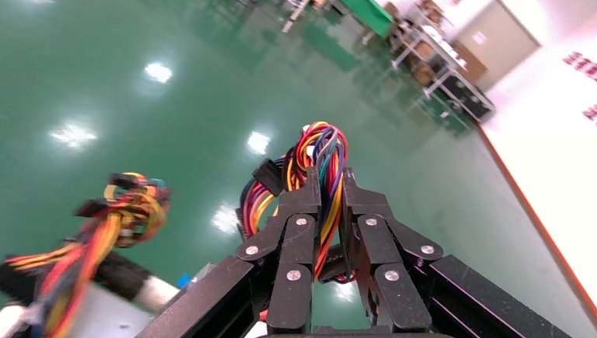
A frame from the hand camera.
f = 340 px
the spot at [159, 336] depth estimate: 7.2cm.
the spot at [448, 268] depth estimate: 9.1cm.
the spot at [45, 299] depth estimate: 19.5cm.
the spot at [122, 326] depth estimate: 22.6cm.
